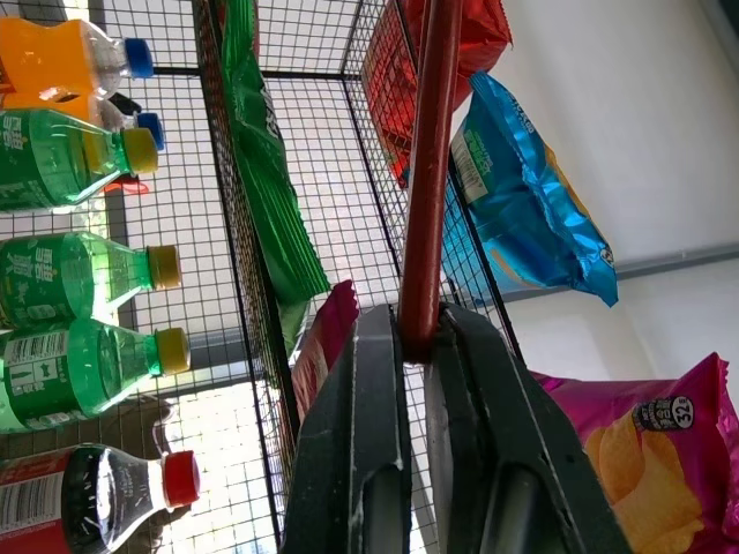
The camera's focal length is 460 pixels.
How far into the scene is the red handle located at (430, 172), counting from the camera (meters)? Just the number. 0.085
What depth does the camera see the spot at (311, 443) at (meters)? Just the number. 0.064
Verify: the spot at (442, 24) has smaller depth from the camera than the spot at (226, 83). Yes
